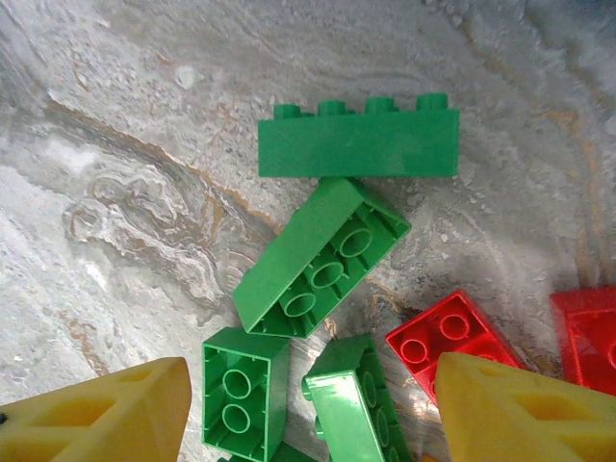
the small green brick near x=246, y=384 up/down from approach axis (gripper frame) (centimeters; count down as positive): 5.5
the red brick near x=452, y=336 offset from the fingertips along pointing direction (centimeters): 2.7
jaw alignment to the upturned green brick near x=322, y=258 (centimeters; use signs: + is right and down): (0.4, -0.8)
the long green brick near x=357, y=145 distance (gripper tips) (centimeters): 6.7
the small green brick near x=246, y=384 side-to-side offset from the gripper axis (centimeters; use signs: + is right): -2.7
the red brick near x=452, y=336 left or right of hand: right
